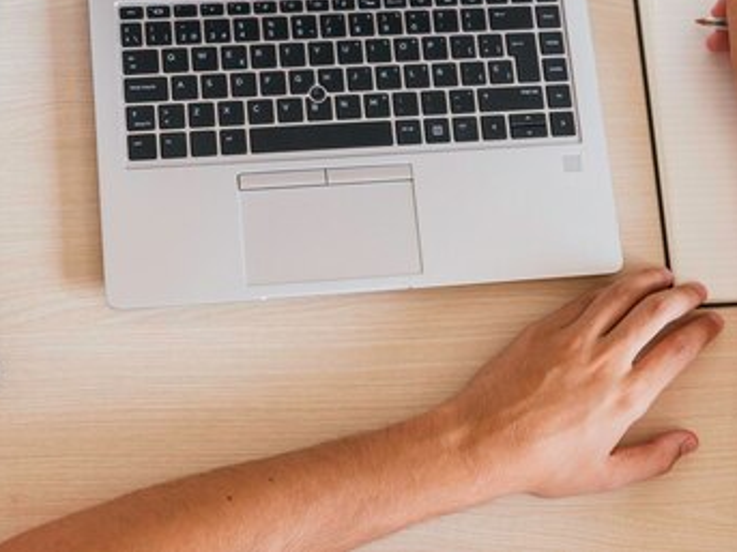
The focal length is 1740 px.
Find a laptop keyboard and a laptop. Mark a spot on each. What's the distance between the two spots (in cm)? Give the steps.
Laptop keyboard: pixel (342, 74), depth ≈ 108.2 cm
Laptop: pixel (349, 13), depth ≈ 109.1 cm
Gap in the image plane ≈ 3.8 cm
Depth gap = 109.1 − 108.2 = 0.9 cm
Total distance = √(gap in the image plane² + depth gap²) = √(3.8² + 0.9²) = 3.9 cm
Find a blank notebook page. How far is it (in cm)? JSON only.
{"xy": [729, 138], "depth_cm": 111.3}
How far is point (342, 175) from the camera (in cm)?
106.9
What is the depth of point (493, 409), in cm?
105.1
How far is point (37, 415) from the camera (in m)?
1.030
